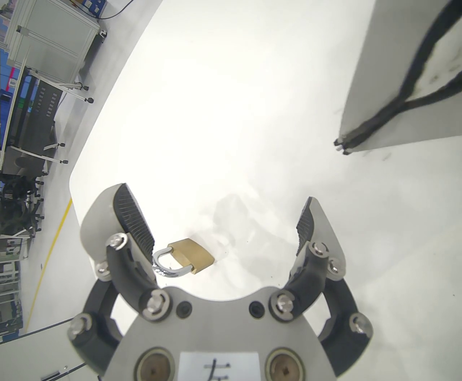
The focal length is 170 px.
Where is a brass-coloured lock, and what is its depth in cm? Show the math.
Position in the image: (188, 252)
Edges: (175, 242), (206, 267)
Size in pixels = sqrt((206 - 175)**2 + (267 - 242)**2) = 40 px
Physical size ~ 4.5 cm
Depth = focal length * physical size / size in pixels = 170 * 4.5 / 40 = 19.1 cm
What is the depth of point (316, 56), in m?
0.15
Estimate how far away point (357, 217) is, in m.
0.13
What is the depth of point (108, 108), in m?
0.33
